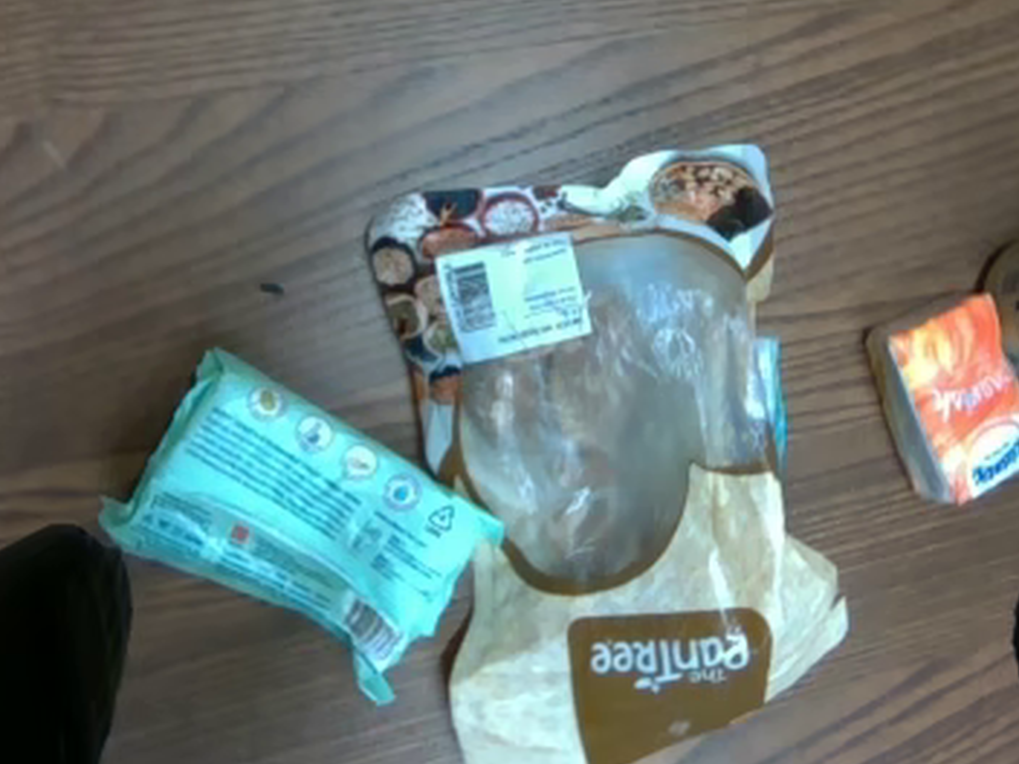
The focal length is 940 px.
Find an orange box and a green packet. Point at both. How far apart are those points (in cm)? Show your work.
Orange box: pixel (956, 409), depth ≈ 38.0 cm
Green packet: pixel (282, 507), depth ≈ 32.0 cm
Offset across the image ≈ 25.6 cm
Depth offset = 38.0 - 32.0 = 6.0 cm
Total distance = √(offset across the image² + depth offset²) = √(25.6² + 6.0²) = 26.3 cm
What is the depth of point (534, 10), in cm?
38.1
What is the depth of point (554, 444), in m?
0.342
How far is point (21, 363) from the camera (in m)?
0.328
